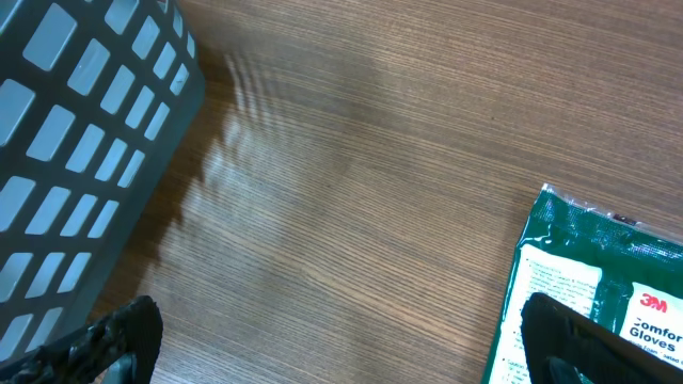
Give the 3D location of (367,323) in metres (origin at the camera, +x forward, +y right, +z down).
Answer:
(0.246, 0.018, 0.093)

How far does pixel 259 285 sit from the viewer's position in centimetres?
25.7

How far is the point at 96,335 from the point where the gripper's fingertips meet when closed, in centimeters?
5.6

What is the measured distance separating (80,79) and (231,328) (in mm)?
182

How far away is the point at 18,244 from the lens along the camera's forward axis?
167mm

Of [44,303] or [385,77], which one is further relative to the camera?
[385,77]

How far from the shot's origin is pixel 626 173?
25.9 centimetres

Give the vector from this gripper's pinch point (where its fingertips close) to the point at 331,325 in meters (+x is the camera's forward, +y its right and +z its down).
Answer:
(0.152, -0.007, 0.061)

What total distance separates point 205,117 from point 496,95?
0.243 metres

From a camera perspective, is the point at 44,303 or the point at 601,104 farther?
the point at 601,104

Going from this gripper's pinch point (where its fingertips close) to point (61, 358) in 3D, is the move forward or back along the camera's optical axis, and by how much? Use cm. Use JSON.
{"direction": "back", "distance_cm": 3.0}

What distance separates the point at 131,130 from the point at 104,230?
0.230ft

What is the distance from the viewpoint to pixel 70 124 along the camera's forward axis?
6.68 inches

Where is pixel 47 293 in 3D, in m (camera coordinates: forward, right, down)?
(0.199, -0.171, 0.058)

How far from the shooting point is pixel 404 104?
0.284m

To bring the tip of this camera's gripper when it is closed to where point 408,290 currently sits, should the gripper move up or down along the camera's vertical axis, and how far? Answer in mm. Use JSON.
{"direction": "down", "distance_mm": 37}

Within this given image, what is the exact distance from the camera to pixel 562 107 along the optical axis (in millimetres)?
275

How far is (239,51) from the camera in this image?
12.05 inches

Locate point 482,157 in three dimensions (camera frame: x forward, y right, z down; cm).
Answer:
(26.9, 10.9, -2.8)

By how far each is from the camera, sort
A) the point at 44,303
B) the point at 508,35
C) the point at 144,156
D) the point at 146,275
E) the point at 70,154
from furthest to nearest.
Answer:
the point at 508,35 > the point at 146,275 > the point at 144,156 > the point at 44,303 > the point at 70,154

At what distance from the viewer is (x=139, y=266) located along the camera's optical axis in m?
0.267

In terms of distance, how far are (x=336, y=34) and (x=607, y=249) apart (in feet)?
0.877

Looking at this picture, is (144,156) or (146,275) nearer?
(144,156)

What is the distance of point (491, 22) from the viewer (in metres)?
0.297

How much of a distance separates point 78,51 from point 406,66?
0.224 meters

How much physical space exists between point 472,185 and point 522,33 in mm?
143

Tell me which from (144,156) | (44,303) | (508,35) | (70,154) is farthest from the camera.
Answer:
(508,35)
